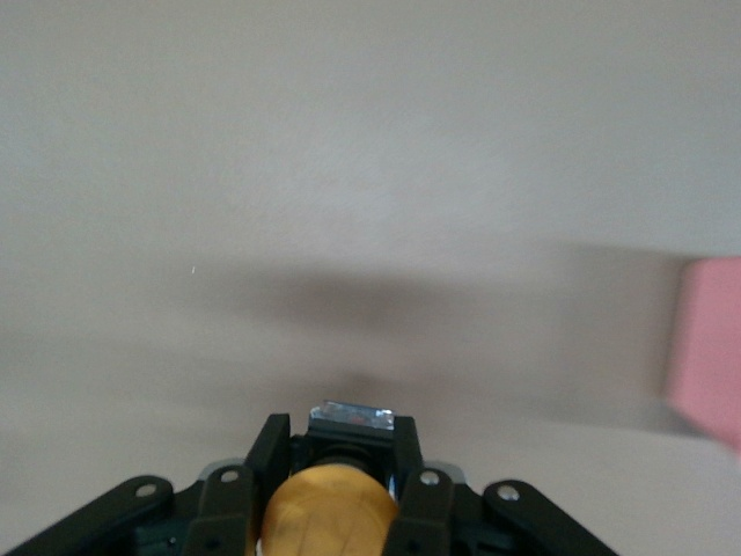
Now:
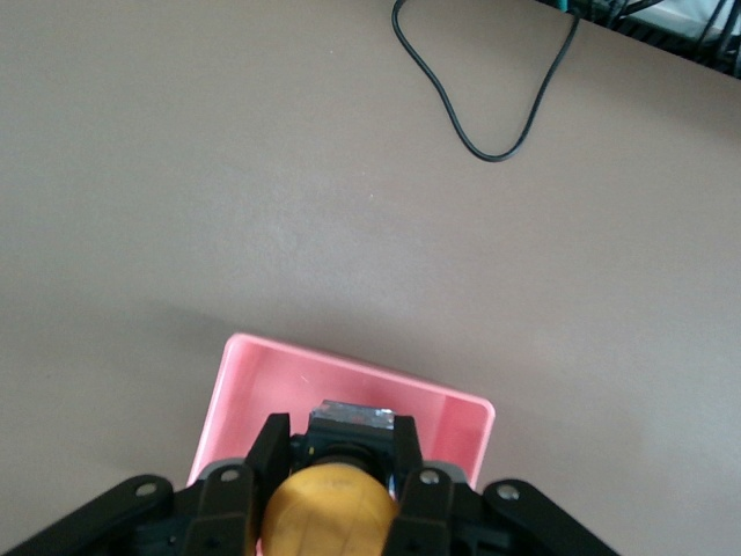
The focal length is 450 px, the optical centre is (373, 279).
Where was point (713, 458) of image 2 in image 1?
out of view
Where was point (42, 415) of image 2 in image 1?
[476, 384]
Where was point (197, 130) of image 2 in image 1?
[594, 30]
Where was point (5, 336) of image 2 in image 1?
[423, 308]
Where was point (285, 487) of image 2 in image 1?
moved
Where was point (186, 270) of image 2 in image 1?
[607, 199]
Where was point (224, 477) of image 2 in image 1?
on the gripper
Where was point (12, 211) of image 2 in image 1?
[403, 167]
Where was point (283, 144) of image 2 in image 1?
[698, 25]
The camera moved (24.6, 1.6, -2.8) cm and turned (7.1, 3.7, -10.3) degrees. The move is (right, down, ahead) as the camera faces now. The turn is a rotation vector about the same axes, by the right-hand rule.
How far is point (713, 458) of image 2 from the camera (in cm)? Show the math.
Match in image 1: out of view, so can't triangulate
Depth ≈ 31.6 cm
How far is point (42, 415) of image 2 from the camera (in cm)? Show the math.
Match in image 1: (476, 384)
Lens distortion: small
Without the rotation = (476, 384) rotated by (-7.1, -3.7, 10.3) degrees = (423, 458)
Disparity in x = 423 − 42 = 381 px
Pixels from centre = 423 − 373 = 50 px
Depth = (focal length × move right − pixels from centre × move ahead) / disparity = (450 × 24.6 − 50 × (-2.8)) / 381 = (11070 − (-140)) / 381 = 11210 / 381 = 29.4 cm
